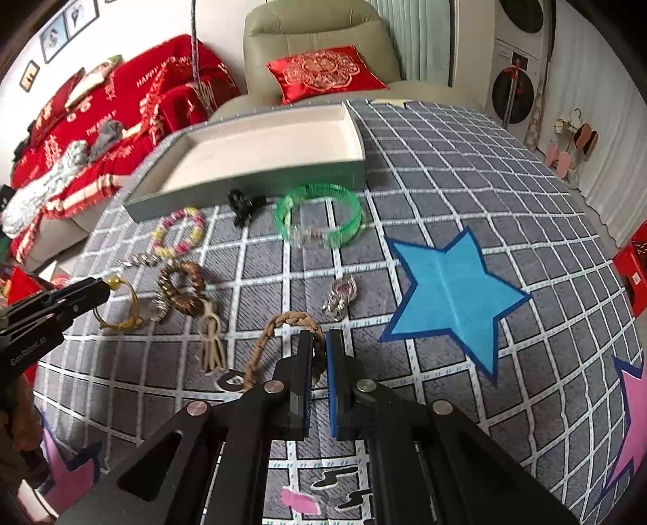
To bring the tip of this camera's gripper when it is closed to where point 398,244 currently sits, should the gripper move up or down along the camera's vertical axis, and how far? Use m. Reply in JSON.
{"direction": "up", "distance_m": 0.062}

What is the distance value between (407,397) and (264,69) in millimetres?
1316

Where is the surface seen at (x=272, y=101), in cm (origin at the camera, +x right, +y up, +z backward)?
(-17.1, 67.8, -78.7)

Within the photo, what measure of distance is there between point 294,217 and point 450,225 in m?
0.143

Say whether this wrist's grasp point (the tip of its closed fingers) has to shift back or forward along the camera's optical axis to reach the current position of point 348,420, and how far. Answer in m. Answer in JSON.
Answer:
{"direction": "back", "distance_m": 0.067}

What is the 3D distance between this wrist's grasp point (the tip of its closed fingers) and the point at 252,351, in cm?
5.3

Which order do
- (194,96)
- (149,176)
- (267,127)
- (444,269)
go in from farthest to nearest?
(194,96) > (267,127) > (149,176) > (444,269)

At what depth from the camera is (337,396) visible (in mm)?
70

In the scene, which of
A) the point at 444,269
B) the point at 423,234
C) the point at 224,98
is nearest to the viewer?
the point at 444,269

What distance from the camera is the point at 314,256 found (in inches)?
7.69

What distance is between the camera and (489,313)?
0.150 metres

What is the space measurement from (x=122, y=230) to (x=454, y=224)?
1.308 ft

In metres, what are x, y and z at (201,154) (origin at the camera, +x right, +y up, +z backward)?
(-0.186, 0.195, -0.337)

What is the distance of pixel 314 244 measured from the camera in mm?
202

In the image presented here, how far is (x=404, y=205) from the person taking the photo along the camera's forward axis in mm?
220

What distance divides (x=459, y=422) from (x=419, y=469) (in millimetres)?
21

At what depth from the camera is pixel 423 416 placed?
60 mm

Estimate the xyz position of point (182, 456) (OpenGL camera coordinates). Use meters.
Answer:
(-0.032, -0.043, -0.041)

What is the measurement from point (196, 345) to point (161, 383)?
0.042 metres

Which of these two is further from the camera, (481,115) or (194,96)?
(194,96)

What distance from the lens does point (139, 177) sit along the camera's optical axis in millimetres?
338

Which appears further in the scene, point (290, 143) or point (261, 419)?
point (290, 143)

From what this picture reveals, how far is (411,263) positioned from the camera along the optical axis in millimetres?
181

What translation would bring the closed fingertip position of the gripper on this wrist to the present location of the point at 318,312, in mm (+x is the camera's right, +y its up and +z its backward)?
(0, 12, -39)

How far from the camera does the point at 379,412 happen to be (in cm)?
6.0

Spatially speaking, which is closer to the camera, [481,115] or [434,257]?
[434,257]

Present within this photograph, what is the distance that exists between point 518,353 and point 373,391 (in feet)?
0.465
